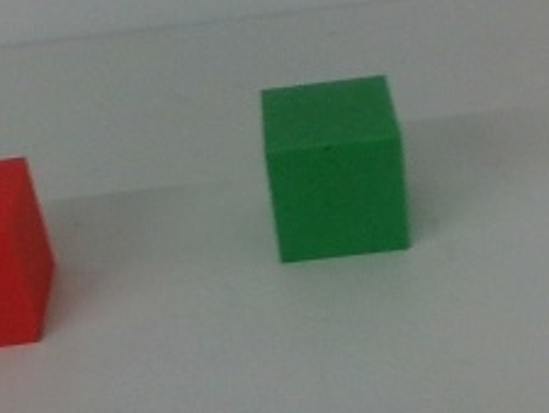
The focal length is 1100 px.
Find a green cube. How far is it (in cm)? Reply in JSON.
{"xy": [329, 122], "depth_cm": 39.6}
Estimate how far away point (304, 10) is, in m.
0.60
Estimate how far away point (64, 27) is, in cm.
61.5
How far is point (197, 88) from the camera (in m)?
0.54
